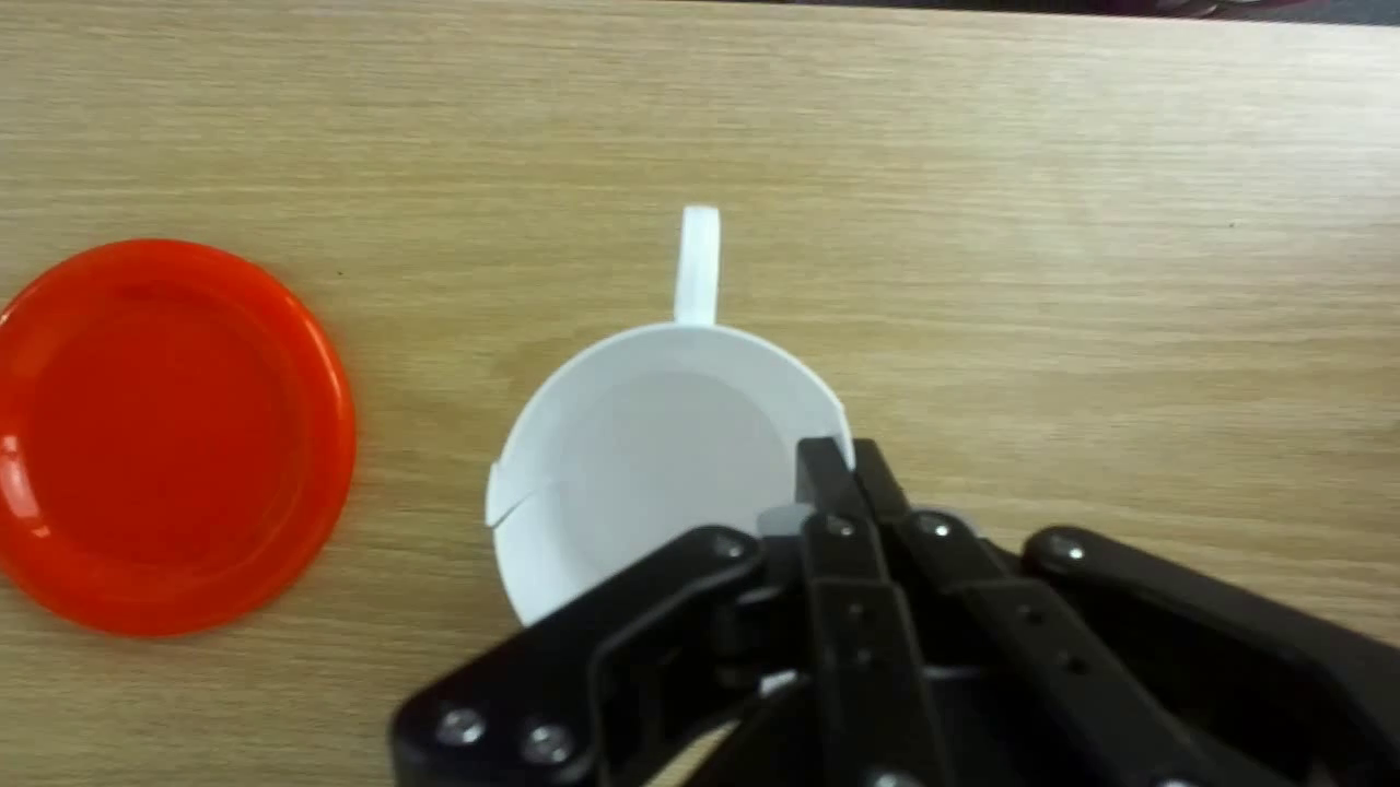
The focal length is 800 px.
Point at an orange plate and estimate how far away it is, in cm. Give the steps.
Location: (164, 437)
Opposite edges: (178, 241), (178, 635)
Size in the image = 635 - 241 = 394 px
Physical size: about 13.6 cm
Depth = focal length * physical size / size in the image = 800 * 13.6 / 394 = 27.6 cm
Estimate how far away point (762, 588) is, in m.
0.12
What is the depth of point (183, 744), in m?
0.28
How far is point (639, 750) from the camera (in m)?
0.10
